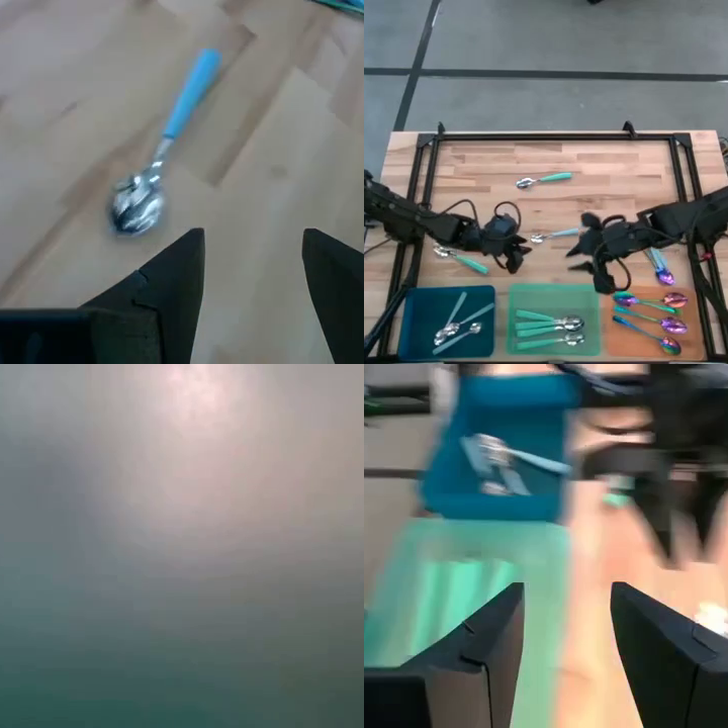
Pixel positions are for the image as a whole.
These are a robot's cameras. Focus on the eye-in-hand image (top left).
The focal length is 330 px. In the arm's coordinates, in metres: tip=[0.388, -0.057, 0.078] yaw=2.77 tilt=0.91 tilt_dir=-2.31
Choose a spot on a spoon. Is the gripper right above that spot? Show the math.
Spoon: pixel (158, 174)
Where the gripper would land: (179, 285)
Gap right in the picture ≈ -0.018 m
Gap up in the picture ≈ 0.064 m
Picture right, in the arm's axes = (cos(yaw), sin(yaw)) = (cos(2.77), sin(2.77)) = (-0.932, 0.363)
Picture up, in the arm's axes = (-sin(yaw), cos(yaw)) = (-0.363, -0.932)
Move = gap right × picture right + gap up × picture up = -0.018 × (-0.932, 0.363) + 0.064 × (-0.363, -0.932) = (-0.006, -0.066) m
Target = tip + move = (0.388, -0.057) + (-0.006, -0.066) = (0.382, -0.123) m
Distance to move = √((-0.006)² + (-0.066)²) = 0.066 m
Lined up (within 0.02 m)? 0.066 ≥ 0.02, so no
